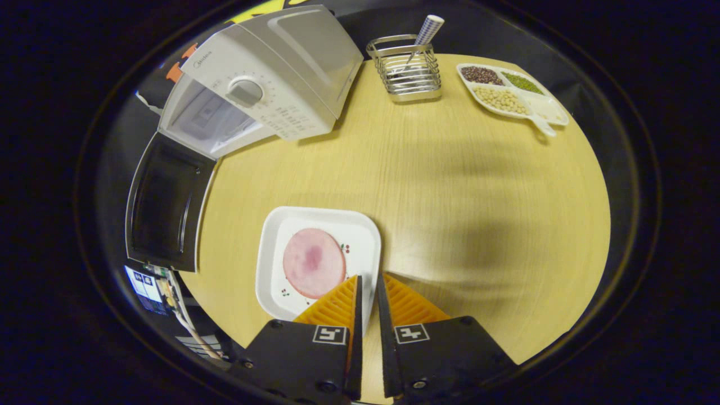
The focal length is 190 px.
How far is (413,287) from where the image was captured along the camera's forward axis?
137mm

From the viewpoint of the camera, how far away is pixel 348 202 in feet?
0.608

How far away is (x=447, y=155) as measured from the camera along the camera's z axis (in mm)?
158

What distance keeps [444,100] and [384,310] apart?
0.831 ft

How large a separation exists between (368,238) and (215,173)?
468 mm

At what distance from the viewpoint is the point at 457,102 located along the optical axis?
166 mm

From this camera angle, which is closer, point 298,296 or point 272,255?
point 298,296

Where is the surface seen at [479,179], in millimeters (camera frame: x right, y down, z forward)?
(110, -29, 140)

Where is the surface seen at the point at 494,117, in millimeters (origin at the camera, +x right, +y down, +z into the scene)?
(157, -118, 143)

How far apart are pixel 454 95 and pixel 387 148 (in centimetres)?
13.1

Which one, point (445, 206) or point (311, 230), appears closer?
point (445, 206)

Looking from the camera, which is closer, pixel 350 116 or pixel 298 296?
pixel 298 296

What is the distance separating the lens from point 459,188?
0.480 ft

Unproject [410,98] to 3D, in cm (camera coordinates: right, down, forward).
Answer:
(6.2, -15.4, 18.4)

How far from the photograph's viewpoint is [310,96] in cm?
15.8

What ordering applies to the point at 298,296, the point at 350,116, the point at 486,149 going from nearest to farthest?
the point at 486,149
the point at 298,296
the point at 350,116

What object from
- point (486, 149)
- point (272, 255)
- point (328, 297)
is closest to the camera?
point (328, 297)

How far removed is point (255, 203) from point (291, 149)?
0.362 ft

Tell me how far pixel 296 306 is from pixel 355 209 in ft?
0.474

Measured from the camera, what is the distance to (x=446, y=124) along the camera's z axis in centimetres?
16.6

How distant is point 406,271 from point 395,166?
0.376 ft

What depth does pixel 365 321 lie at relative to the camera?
0.423 feet

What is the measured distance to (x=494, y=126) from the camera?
0.466 ft
